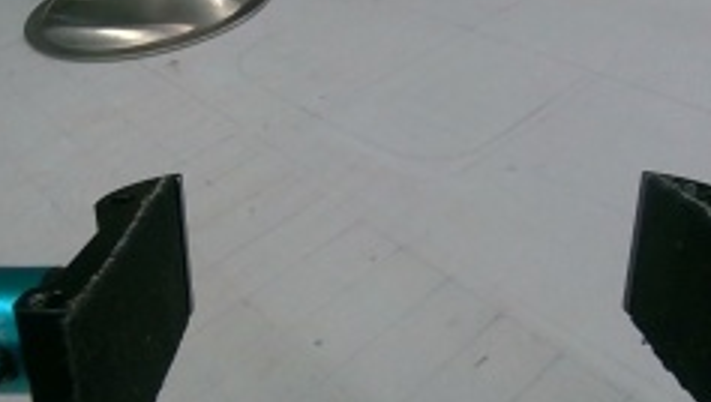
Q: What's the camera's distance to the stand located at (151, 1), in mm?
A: That's 365 millimeters.
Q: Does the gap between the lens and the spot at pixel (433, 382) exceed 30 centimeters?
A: No.
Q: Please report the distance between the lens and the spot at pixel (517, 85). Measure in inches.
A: It's 11.0 inches away.
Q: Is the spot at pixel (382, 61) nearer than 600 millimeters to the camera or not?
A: Yes.
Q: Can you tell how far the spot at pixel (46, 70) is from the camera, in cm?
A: Around 33.3 centimeters.
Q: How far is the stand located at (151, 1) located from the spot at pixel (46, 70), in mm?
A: Somewhere around 71 millimeters.
